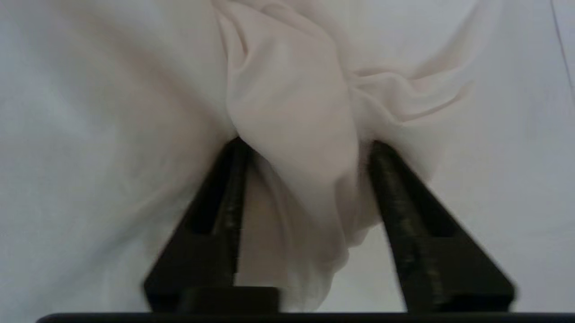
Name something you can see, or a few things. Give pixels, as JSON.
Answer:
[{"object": "duvet", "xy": [287, 90]}]

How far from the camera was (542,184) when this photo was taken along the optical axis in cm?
14.3

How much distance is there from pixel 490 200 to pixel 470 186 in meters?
0.012

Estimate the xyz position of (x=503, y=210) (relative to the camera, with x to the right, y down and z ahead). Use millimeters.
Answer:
(108, 24, 144)

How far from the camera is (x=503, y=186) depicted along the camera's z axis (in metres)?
0.144

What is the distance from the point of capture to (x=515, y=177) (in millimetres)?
143

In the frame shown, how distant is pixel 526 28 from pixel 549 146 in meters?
0.057

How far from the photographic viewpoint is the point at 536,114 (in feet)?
0.458

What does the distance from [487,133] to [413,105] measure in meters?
0.046

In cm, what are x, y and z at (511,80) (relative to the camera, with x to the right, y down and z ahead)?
(10.8, -3.9, 13.9)

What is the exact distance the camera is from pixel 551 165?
0.464 feet

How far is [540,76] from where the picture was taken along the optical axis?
0.449 feet

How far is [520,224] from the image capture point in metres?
0.145

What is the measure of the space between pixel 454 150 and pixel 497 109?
29 mm

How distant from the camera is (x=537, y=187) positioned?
0.469 feet
